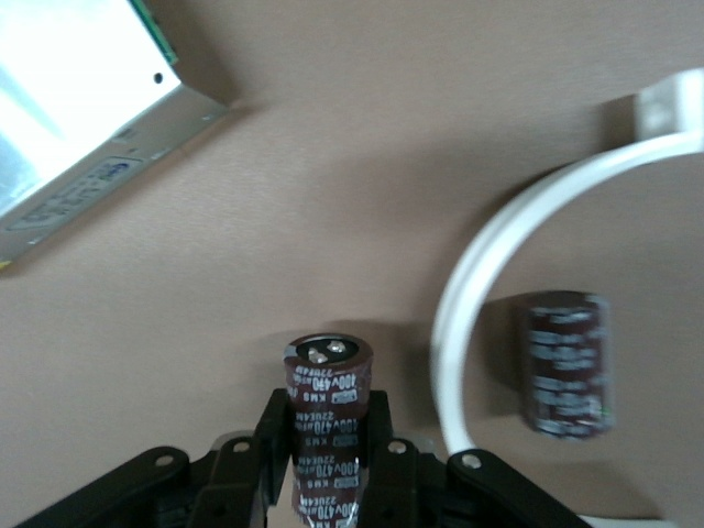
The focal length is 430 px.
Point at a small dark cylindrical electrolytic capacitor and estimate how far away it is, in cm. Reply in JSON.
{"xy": [568, 376], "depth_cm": 14.0}
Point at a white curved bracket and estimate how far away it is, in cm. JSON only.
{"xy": [668, 107], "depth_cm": 13.5}
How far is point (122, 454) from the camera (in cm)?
19.0
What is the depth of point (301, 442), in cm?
13.8
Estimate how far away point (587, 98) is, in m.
0.152
